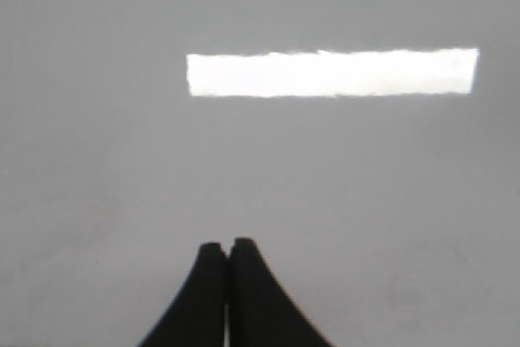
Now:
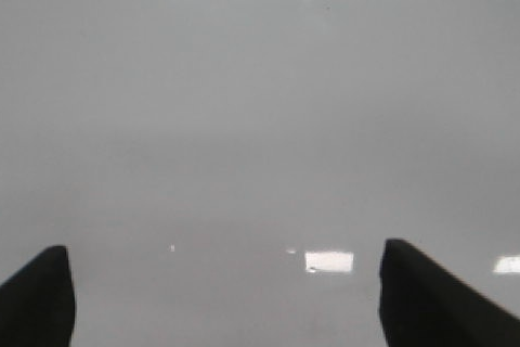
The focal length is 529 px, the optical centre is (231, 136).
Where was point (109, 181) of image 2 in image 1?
[154, 123]
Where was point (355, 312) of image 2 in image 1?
[450, 276]
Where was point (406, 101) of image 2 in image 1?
[491, 36]
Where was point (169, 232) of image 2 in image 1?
[218, 178]
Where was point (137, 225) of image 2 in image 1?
[182, 170]
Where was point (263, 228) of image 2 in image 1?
[329, 174]
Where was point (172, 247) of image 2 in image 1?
[222, 195]
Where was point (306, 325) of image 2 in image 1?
[386, 291]
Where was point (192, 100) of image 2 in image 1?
[246, 40]
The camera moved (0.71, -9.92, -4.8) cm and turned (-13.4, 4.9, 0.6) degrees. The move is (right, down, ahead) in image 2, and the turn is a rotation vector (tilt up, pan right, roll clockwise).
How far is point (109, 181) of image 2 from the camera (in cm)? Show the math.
In image 1: (154, 123)
Lens distortion: small
With the camera's turn undone = (154, 123) rotated by (13.4, -4.9, -0.6) degrees = (103, -4)
Shift in y = -4 − 181 = -185 px
Pixels from centre = -4 − 136 = -140 px
Depth = (focal length × move down − pixels from centre × move ahead) ÷ shift = (529 × (-9.92) − (-140) × (-4.8)) ÷ (-185) = (-5247.68 − 672) ÷ (-185) = -5919.68 ÷ (-185) = 32.0 cm
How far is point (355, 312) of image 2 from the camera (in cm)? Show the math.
In image 1: (450, 276)
Lens distortion: small
With the camera's turn undone = (450, 276) rotated by (13.4, -4.9, -0.6) degrees = (393, 145)
Shift in y = 145 − 312 = -167 px
Pixels from centre = 145 − 136 = 9 px
Depth = (focal length × move down − pixels from centre × move ahead) ÷ shift = (529 × (-9.92) − 9 × (-4.8)) ÷ (-167) = (-5247.68 − (-43.2)) ÷ (-167) = -5204.48 ÷ (-167) = 31.2 cm
